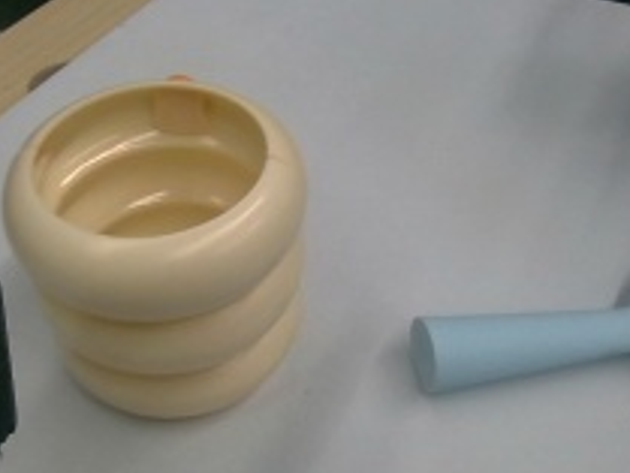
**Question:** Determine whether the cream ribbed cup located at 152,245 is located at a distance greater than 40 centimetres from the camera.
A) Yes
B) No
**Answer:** B)

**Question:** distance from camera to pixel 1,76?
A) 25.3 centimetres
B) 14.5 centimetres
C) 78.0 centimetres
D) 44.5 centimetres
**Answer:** D)

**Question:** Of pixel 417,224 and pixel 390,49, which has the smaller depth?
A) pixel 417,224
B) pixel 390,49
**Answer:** A)

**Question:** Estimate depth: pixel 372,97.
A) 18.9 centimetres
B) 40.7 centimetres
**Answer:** B)

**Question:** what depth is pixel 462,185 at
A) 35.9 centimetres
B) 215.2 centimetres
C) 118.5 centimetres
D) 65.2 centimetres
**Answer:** A)

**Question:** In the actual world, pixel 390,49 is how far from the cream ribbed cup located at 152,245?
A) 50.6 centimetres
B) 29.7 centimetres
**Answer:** B)

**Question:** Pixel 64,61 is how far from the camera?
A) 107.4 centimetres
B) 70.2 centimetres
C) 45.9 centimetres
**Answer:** C)

